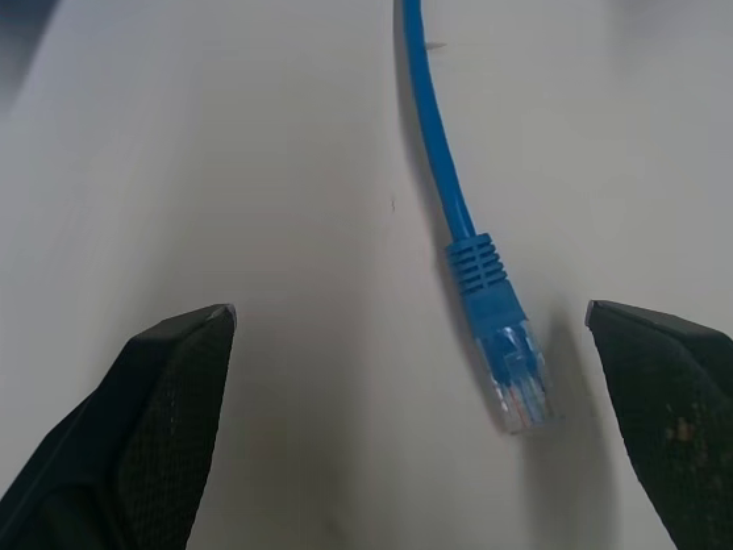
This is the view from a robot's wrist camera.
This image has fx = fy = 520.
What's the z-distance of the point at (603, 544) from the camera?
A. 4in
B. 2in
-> A. 4in
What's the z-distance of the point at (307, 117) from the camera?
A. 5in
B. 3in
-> A. 5in
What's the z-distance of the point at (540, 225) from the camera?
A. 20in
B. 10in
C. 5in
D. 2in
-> C. 5in
